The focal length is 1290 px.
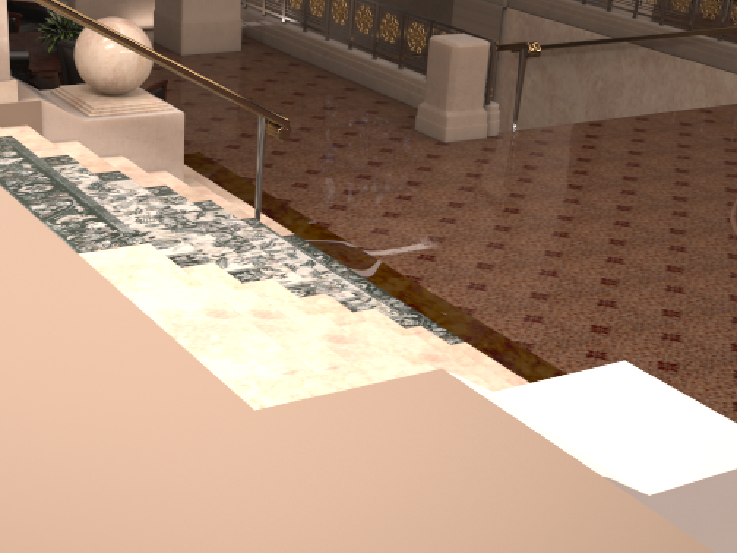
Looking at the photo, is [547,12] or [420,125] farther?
[547,12]

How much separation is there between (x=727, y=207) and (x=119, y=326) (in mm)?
6294

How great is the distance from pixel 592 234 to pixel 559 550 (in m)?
5.68

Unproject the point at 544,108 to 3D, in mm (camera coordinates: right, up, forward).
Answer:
(2252, 2134, 16937)

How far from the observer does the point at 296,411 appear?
13.8 ft

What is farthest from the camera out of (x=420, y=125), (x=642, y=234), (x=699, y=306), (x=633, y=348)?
(x=420, y=125)

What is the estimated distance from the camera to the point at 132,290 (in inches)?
200

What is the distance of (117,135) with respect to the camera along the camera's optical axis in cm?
804

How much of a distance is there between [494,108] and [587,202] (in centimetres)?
183

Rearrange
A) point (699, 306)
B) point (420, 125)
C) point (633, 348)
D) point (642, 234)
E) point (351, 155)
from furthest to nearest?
point (420, 125) → point (351, 155) → point (642, 234) → point (699, 306) → point (633, 348)

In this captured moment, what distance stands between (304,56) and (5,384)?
31.8 feet

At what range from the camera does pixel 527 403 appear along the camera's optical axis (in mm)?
4747

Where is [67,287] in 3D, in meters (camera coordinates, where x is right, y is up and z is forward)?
(-1.19, -0.04, 5.06)

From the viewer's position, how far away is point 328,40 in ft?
43.8

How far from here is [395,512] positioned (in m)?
3.68

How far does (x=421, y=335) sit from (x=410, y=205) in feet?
9.82

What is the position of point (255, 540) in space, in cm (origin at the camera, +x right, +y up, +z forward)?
(-31, -73, 349)

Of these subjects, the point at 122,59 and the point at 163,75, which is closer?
the point at 122,59

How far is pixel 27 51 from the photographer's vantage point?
10324 mm

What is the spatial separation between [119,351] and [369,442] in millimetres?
1048

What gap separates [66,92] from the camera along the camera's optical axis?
837 cm

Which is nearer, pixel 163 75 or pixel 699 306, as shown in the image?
pixel 699 306

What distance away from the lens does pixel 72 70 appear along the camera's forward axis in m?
9.80
